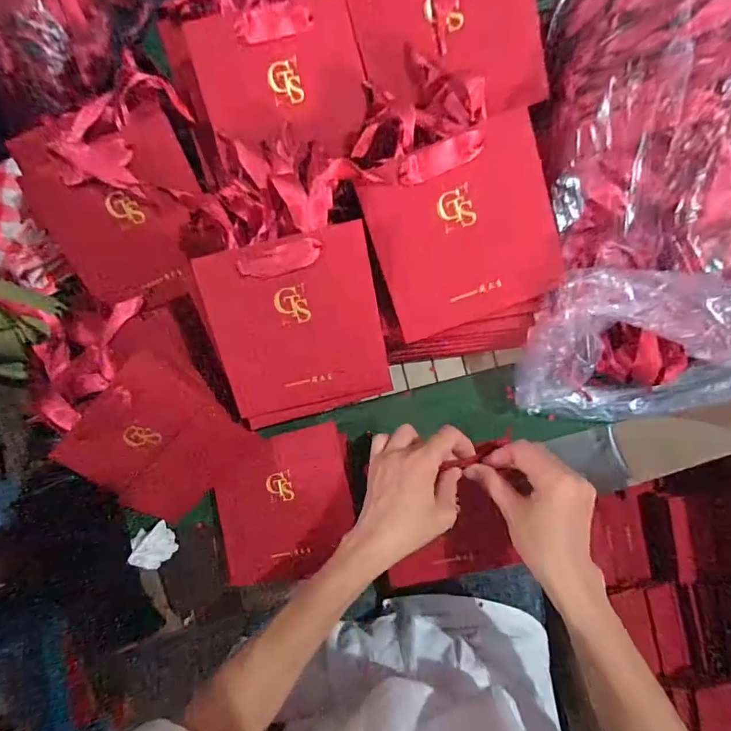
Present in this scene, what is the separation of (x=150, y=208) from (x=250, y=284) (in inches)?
5.34

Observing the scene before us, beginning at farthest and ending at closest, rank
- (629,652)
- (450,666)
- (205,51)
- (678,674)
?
(678,674) → (450,666) → (205,51) → (629,652)

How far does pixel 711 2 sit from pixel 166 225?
44.8 cm

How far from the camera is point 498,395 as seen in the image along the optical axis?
480 millimetres

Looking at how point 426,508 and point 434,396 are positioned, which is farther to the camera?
point 434,396

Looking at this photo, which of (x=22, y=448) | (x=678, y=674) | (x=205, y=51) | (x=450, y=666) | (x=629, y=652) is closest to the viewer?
(x=629, y=652)

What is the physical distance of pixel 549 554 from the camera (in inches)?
14.07

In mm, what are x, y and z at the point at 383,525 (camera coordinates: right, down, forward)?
(14, 128, 346)

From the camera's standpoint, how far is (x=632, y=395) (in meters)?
0.45

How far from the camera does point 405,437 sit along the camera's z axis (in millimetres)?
409

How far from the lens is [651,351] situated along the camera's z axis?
1.409ft

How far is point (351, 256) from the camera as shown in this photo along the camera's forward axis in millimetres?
387

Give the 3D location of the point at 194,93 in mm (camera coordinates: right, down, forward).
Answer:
(-150, -231, 426)

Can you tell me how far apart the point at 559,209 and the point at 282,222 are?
0.23 metres

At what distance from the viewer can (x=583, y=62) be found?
430 millimetres

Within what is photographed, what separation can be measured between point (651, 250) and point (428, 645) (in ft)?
1.41

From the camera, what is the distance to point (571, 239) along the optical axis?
0.42 m

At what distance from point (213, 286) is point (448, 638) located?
0.44 meters

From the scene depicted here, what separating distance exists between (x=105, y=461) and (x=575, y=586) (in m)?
0.43

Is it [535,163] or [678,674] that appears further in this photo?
[678,674]

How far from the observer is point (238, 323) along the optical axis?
1.258 feet

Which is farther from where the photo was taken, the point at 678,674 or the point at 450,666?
the point at 678,674

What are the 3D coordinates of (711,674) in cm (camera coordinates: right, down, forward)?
(53.3, 48.0, 67.0)
